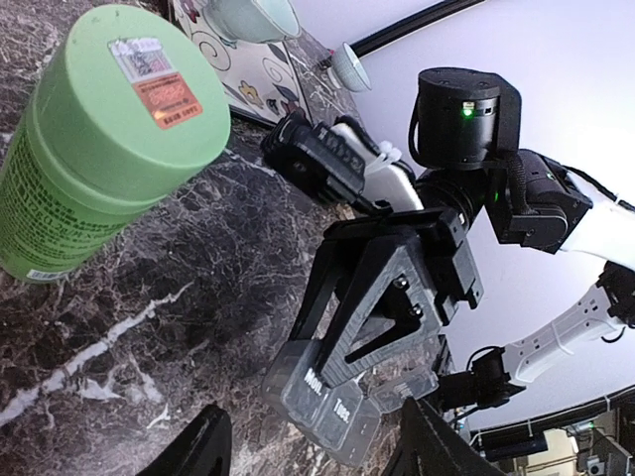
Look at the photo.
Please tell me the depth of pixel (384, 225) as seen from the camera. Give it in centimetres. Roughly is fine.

About 19cm.

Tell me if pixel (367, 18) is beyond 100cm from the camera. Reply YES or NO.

NO.

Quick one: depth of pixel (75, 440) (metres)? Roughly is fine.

About 0.10m.

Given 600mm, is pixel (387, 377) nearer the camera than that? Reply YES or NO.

YES.

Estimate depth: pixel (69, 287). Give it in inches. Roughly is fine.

About 5in.

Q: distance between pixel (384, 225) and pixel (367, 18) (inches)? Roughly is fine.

About 28in.

